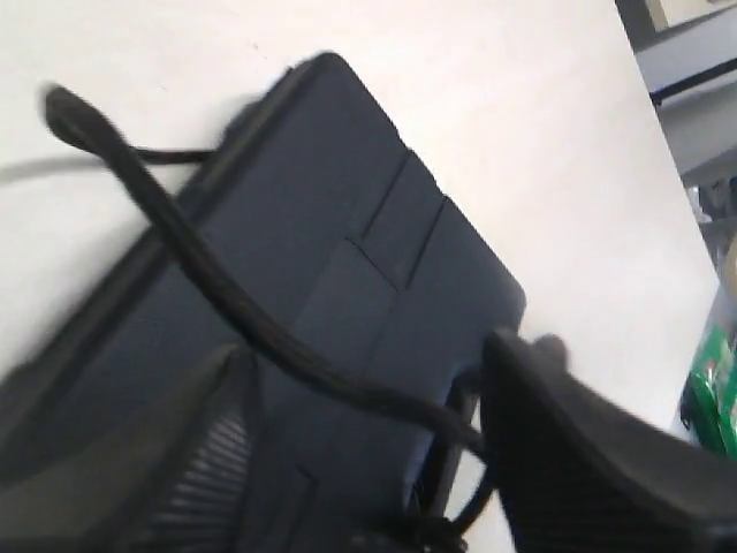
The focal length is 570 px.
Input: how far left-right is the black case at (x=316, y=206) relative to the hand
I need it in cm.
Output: For the black case at (x=316, y=206): 2.6 cm to the left.
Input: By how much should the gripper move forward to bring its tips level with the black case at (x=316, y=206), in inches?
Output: I'd say 6.4 in.
